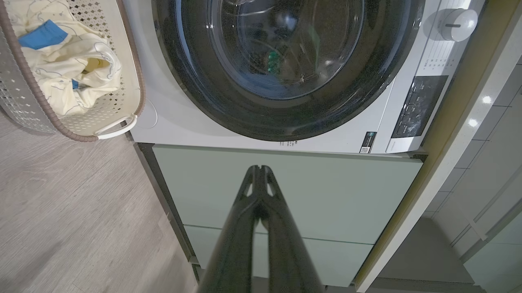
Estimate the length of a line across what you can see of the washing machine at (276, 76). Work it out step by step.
Actual span ≈ 70.6 cm
Edge pixels: (144, 76), (452, 76)
Span in the image = 452 - 144 = 308 px
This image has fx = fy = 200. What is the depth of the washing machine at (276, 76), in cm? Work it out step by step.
Distance = focal length × actual span / span in the image = 200 × 70.6 / 308 = 45.8 cm
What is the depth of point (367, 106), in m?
0.42
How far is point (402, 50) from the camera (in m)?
0.36
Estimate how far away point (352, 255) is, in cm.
79.4
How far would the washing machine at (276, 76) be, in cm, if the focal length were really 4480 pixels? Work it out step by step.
Distance = focal length × actual span / span in the image = 4480 × 70.6 / 308 = 1026.9 cm
